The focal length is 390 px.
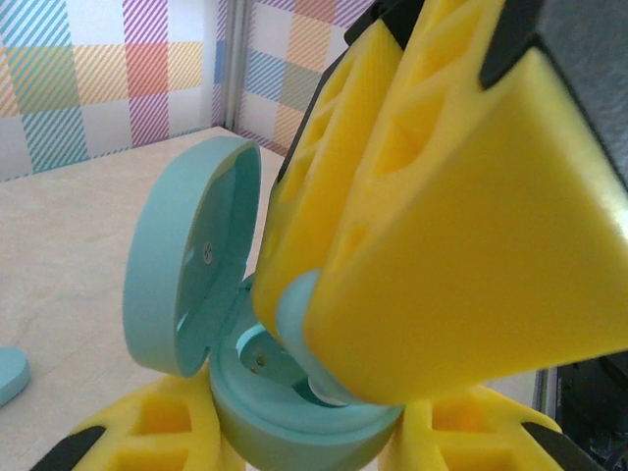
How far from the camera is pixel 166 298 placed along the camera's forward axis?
5.2 centimetres

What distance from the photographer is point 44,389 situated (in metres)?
0.316

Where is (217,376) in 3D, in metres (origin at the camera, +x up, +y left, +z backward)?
(-0.024, 0.016, -0.067)

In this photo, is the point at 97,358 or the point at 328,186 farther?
the point at 97,358

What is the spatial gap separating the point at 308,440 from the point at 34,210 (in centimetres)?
56.8

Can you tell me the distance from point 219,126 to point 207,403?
90.8cm

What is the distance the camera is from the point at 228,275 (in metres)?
0.097

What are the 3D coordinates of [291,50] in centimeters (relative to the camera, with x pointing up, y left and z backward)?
(37.4, 3.3, -77.1)

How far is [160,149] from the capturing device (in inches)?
27.73

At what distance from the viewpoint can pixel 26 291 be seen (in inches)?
15.36

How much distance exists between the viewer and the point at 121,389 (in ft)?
1.080

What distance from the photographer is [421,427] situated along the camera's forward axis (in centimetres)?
6.0

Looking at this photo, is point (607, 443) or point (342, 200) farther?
point (607, 443)

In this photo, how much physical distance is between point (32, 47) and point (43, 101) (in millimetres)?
71

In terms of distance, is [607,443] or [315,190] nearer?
[315,190]

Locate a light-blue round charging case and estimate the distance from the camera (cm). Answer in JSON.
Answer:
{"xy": [294, 427], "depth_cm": 5.9}

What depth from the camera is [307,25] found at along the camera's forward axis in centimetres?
73.3

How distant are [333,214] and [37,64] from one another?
639 mm
